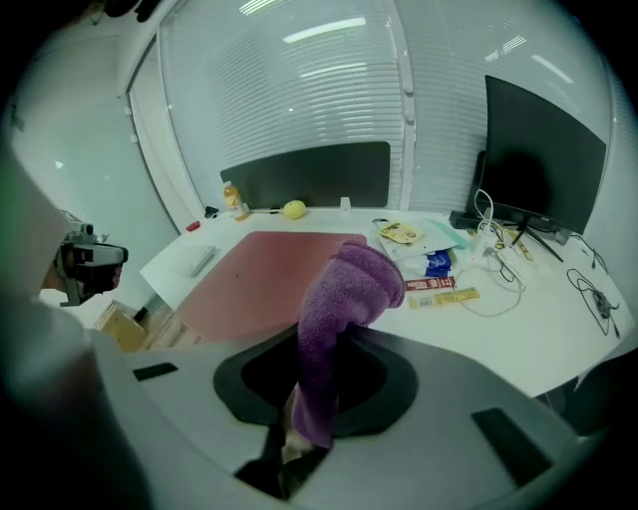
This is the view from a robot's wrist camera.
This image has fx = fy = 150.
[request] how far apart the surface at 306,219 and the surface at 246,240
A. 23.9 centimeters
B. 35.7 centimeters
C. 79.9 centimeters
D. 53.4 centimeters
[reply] A.
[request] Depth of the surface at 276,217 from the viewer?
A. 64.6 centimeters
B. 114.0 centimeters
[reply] A.
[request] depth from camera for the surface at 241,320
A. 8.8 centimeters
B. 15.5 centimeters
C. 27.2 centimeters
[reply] C.
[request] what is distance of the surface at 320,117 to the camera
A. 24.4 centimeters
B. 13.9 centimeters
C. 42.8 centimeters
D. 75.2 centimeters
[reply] C.
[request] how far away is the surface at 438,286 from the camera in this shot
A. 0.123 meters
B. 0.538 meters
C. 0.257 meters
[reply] C.
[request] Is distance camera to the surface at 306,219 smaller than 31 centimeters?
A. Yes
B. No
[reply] B.
